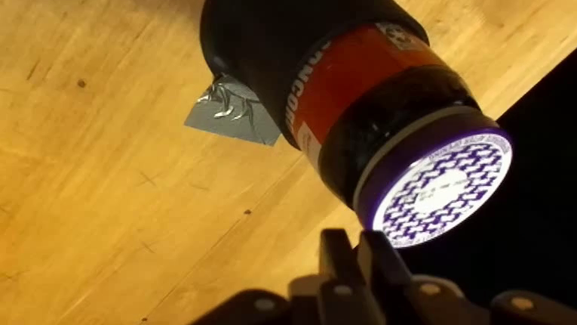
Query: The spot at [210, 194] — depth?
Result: 37.5 centimetres.
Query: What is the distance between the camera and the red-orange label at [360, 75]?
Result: 22.1 centimetres.
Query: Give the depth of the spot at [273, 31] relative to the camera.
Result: 25.2 centimetres.
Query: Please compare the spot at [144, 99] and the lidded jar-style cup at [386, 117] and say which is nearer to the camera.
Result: The lidded jar-style cup at [386, 117].
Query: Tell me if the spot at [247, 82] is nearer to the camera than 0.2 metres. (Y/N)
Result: N.
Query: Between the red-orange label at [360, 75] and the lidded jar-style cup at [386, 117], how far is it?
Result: 2.3 centimetres.
